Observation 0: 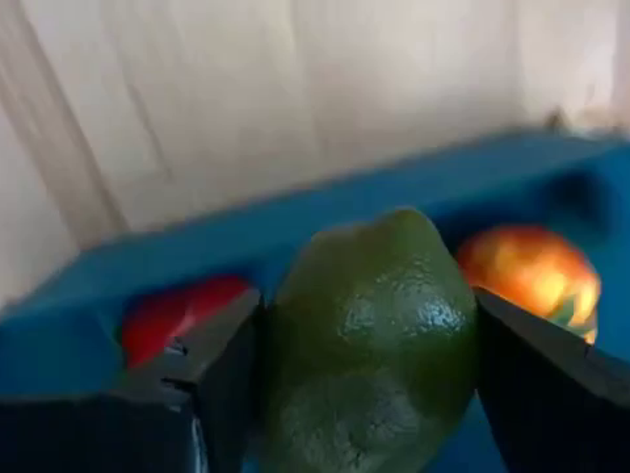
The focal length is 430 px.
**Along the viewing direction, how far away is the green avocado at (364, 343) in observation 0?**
The green avocado at (364, 343) in observation 0 sits about 3.1 inches away.

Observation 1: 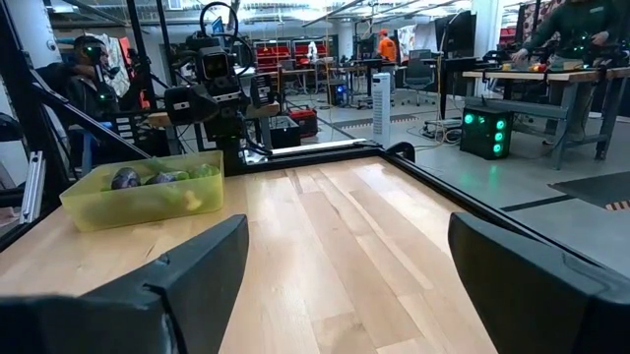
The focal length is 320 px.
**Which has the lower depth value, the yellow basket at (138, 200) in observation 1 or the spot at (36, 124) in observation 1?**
The yellow basket at (138, 200) in observation 1.

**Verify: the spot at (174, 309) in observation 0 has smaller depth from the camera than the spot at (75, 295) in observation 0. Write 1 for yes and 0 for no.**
0

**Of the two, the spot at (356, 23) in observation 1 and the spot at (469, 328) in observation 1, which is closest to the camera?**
The spot at (469, 328) in observation 1 sits closer.

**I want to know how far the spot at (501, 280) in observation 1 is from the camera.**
It's roughly 3.1 inches from the lens.

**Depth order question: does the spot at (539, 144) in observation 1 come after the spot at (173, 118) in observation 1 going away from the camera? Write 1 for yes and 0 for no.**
1

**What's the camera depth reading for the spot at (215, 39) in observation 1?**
Maybe 22.1 inches.

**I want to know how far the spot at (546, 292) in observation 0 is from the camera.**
About 6.8 inches from the camera.

